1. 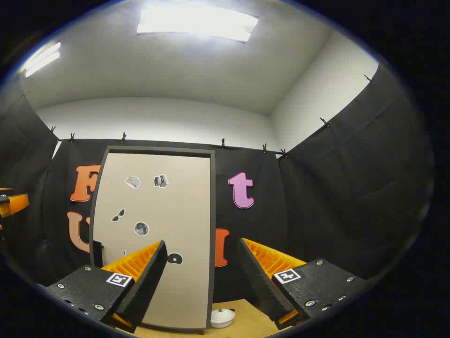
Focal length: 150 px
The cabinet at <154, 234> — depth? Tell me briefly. Roughly 35 centimetres.
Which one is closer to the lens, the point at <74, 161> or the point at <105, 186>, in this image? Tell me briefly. The point at <105, 186> is the nearer one.
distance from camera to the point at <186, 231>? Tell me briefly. About 38 centimetres.
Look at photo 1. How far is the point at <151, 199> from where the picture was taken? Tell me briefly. Roughly 39 centimetres from the viewpoint.
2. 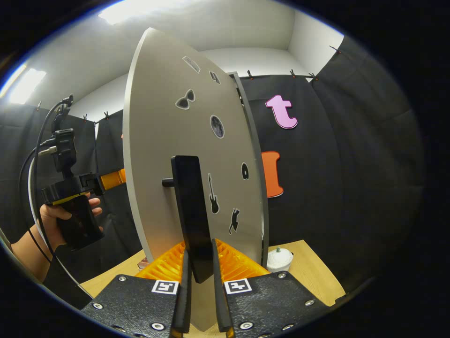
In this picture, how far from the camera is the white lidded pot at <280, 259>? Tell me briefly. It's 32 centimetres away.
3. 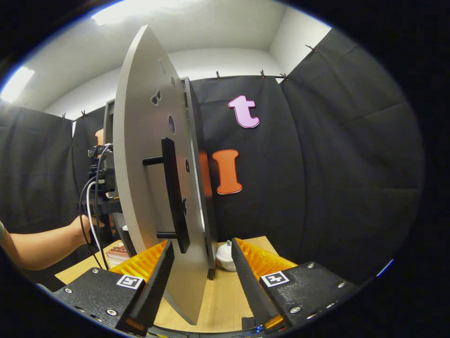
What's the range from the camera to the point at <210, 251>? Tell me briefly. I'd estimate 40 centimetres.
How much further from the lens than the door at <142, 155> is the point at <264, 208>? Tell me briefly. 63 centimetres.
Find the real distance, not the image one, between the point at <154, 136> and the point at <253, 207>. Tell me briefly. It comes to 70 centimetres.
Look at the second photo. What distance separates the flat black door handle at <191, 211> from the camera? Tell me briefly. I'd say 11 centimetres.
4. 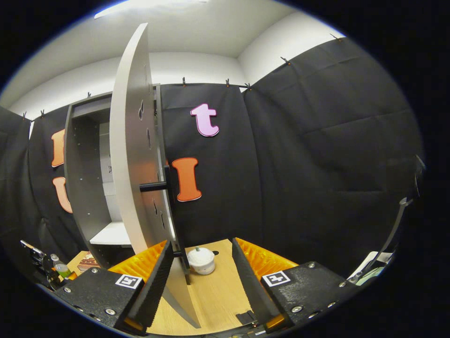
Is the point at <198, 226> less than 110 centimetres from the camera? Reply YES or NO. YES.
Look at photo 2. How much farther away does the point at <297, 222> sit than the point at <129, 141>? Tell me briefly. It's 59 centimetres farther away.
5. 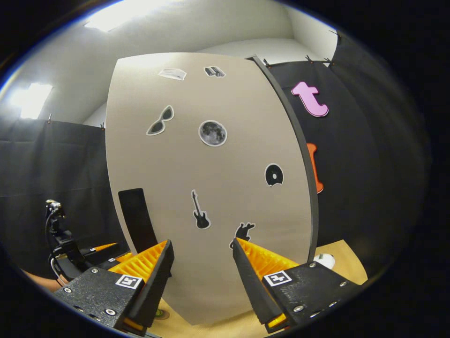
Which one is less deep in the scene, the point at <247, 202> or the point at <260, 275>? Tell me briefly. The closer one is the point at <260, 275>.
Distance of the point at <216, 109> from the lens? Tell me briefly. Roughly 18 centimetres from the viewpoint.
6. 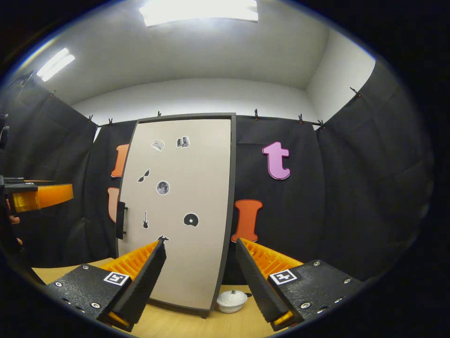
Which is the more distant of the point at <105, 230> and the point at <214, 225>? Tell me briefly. The point at <105, 230> lies farther out.
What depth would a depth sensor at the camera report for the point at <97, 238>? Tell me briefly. Around 56 centimetres.
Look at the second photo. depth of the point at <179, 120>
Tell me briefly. Close to 15 centimetres.
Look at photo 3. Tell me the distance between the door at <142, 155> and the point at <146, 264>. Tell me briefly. The distance is about 11 centimetres.
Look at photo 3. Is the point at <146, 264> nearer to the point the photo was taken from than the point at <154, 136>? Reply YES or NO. YES.
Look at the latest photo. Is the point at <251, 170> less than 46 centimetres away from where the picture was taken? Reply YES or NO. NO.
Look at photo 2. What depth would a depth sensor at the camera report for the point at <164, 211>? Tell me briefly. 11 centimetres from the camera.
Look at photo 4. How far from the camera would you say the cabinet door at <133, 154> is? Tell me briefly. 11 centimetres or so.
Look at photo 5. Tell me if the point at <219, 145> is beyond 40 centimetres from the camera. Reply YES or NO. NO.
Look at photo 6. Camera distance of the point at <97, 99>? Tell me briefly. I'd estimate 126 centimetres.
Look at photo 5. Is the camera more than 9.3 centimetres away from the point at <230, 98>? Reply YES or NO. YES.
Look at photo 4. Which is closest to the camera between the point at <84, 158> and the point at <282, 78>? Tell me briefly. The point at <84, 158> is closer.
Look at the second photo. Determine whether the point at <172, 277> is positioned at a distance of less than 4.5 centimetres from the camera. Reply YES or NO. NO.
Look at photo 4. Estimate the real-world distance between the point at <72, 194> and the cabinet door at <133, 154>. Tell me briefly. Approximately 47 centimetres.
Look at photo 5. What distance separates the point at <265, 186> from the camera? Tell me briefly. Around 17 centimetres.
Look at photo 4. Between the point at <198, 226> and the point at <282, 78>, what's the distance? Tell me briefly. About 108 centimetres apart.
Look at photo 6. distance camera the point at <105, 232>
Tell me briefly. The camera is 59 centimetres from the point at <105, 232>.
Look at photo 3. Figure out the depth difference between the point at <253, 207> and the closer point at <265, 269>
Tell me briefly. Around 68 centimetres, I think.
